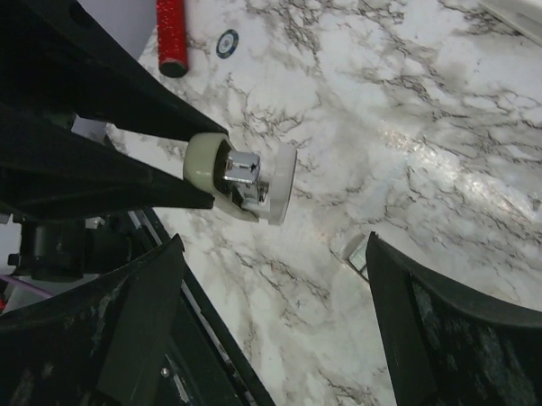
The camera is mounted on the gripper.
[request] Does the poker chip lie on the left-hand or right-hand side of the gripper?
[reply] left
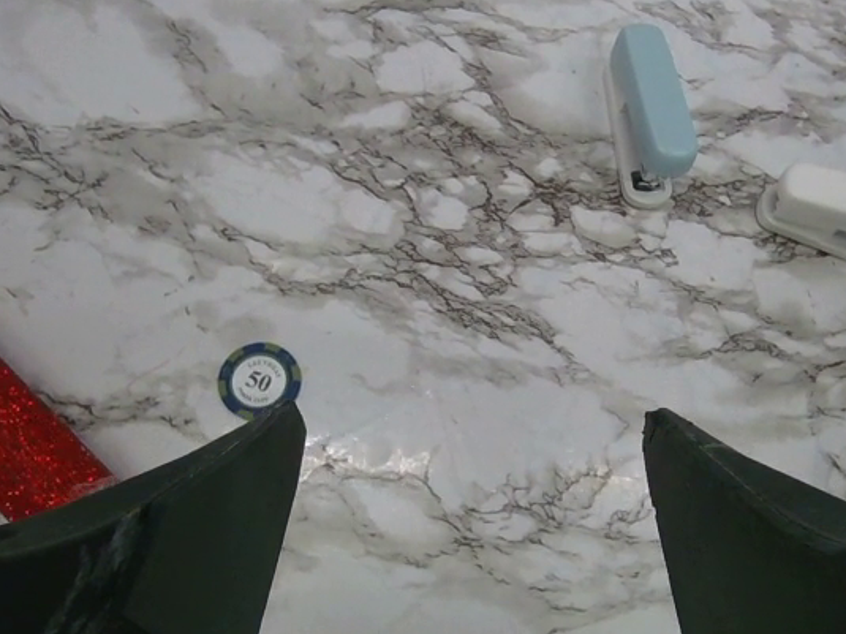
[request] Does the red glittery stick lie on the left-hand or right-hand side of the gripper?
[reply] left
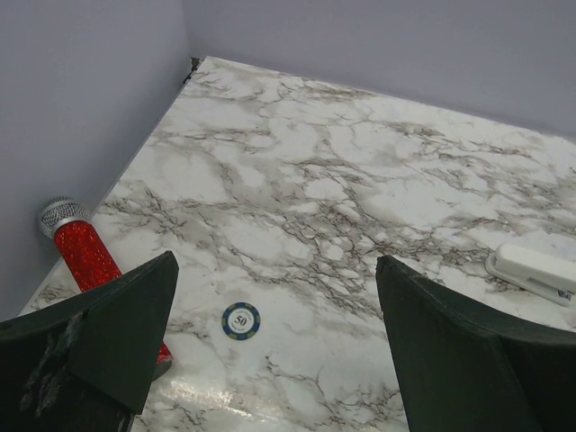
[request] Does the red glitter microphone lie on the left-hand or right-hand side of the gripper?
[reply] left
